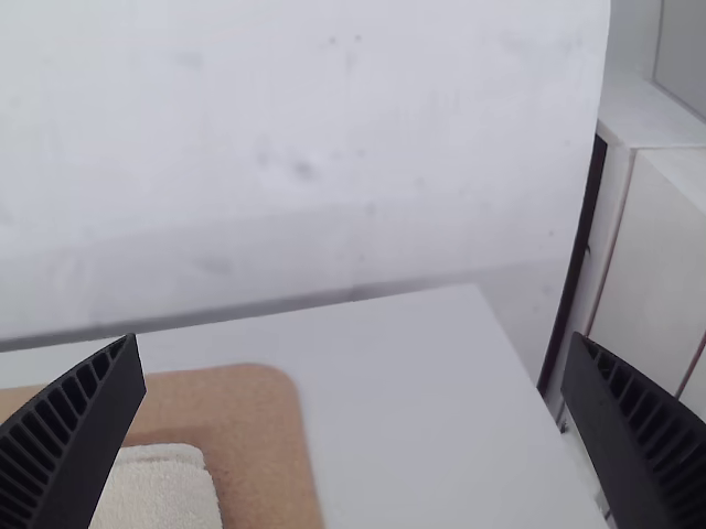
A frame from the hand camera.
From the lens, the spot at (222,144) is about 67.1 centimeters away.
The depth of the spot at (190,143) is 66.1 centimeters.
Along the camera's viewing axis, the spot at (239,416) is 42.9 centimeters out.
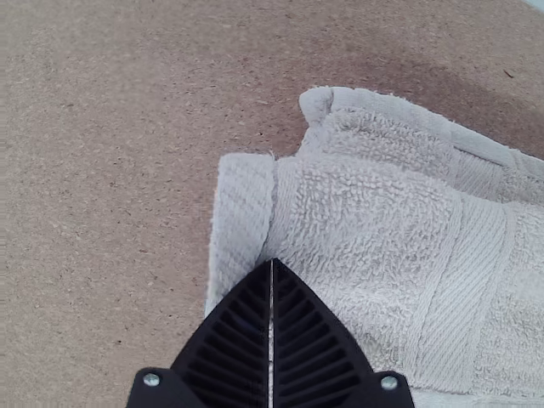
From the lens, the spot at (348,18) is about 18.3 centimeters away.
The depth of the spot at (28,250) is 16.9 centimeters.
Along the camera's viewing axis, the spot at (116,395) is 16.9 centimeters out.
